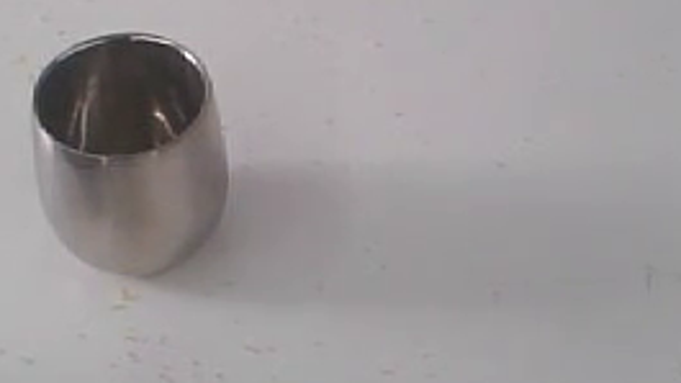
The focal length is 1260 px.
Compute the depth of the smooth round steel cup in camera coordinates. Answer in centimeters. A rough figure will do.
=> about 50 centimetres
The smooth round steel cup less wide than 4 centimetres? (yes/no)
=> no
